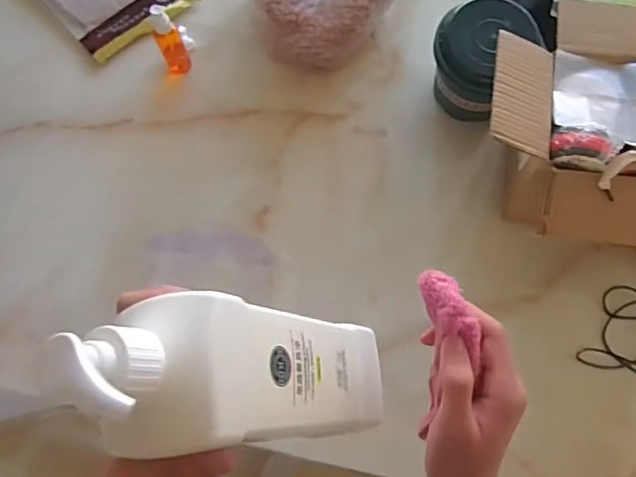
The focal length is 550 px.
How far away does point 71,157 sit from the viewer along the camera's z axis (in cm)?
81.3

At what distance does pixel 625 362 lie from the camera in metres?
0.692

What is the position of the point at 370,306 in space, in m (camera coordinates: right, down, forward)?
(0.070, 0.088, 0.723)

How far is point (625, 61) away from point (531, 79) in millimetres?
141

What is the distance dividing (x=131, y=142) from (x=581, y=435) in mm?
725

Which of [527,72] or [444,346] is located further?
[527,72]

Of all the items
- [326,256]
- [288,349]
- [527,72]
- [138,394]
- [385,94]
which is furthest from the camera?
[385,94]

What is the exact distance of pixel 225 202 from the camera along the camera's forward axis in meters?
0.777

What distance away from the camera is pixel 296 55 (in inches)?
32.00

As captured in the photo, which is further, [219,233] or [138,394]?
[219,233]

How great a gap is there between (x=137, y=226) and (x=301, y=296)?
10.37 inches

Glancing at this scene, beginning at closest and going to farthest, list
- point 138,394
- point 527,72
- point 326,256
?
point 138,394, point 527,72, point 326,256

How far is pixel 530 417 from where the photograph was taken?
0.678m

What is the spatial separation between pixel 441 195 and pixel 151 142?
431 mm

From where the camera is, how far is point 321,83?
2.663 ft

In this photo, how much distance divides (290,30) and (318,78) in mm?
82

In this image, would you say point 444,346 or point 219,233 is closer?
point 444,346

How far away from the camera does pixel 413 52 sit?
832 mm

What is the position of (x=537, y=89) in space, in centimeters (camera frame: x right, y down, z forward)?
(25.2, -17.0, 59.7)

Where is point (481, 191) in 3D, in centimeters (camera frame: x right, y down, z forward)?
(23.6, -6.8, 76.6)

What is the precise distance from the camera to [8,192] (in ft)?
2.686

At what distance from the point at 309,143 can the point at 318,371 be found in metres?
0.479

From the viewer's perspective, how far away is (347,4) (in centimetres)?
76.2
